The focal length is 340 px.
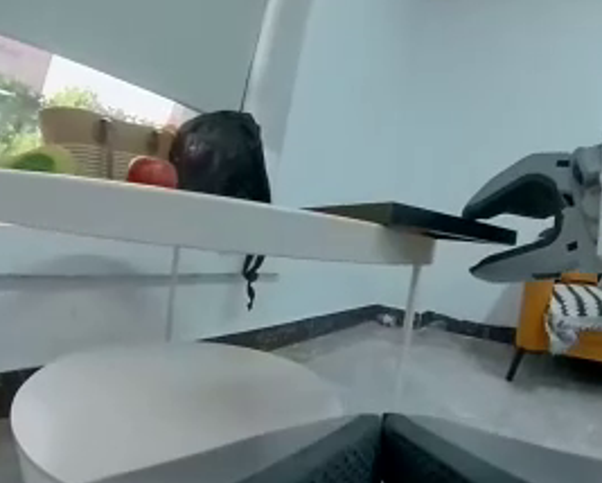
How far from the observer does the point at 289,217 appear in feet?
0.614

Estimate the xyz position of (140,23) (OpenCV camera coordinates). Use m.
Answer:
(-0.491, -0.628, 0.905)

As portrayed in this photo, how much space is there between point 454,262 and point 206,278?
4.528 feet

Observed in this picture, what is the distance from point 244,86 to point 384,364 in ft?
3.865

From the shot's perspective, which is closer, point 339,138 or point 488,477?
point 488,477

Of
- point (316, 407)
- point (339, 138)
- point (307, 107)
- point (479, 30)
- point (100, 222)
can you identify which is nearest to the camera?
point (100, 222)

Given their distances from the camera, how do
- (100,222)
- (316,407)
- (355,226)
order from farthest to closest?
(316,407) → (355,226) → (100,222)

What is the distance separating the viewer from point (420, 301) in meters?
1.886

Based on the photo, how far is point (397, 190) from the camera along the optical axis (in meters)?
1.969

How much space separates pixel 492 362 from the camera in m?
1.287

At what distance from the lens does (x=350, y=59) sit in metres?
1.416

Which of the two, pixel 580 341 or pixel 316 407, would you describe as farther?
pixel 580 341

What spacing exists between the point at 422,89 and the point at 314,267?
136.4 cm

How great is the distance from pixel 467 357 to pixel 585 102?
155.3 centimetres

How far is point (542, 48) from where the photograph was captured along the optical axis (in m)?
1.544

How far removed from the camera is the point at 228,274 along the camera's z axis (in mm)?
1062

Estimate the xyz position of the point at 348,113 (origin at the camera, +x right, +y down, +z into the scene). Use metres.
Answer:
(0.196, -0.565, 1.457)

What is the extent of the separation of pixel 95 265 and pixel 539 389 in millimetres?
1413

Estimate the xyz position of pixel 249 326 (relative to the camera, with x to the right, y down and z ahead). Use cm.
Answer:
(-17.9, 28.4, 115.9)

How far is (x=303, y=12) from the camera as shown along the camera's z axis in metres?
1.185

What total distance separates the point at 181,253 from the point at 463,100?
1774 mm

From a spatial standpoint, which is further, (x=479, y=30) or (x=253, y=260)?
(x=479, y=30)

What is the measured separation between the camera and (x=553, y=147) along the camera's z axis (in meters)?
1.511
